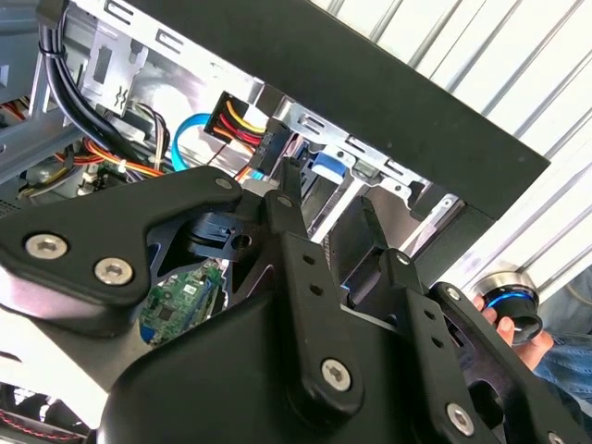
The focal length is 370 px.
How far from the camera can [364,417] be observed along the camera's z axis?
67 mm

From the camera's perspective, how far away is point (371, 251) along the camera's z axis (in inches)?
5.00

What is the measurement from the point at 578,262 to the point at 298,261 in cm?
43.7

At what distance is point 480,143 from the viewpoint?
0.161 metres

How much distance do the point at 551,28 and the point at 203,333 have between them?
1.183ft

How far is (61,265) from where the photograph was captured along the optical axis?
6.3cm

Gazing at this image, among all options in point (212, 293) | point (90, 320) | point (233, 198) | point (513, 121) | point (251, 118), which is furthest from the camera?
point (212, 293)

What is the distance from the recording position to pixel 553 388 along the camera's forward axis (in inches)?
23.75

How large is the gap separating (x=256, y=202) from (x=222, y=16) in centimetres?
7.9

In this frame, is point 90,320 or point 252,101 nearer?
point 90,320

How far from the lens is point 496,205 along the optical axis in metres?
0.175

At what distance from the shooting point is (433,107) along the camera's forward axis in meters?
0.154

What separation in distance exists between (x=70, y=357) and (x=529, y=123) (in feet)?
1.250

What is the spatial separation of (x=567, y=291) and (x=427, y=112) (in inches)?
26.40

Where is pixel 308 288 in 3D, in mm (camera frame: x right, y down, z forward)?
(3, 15, 80)

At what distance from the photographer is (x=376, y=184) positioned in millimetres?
191

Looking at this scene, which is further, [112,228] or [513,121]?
[513,121]

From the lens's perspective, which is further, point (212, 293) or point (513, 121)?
point (212, 293)

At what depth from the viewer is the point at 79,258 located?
0.066 m

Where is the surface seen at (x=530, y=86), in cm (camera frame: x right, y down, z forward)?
(20.3, -11.5, 31.2)

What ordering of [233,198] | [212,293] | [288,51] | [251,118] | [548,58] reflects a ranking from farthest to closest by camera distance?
[212,293] > [548,58] > [251,118] > [288,51] > [233,198]

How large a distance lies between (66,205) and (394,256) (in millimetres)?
94

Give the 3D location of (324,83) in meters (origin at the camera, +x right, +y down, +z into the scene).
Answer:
(0.012, -0.057, 0.152)
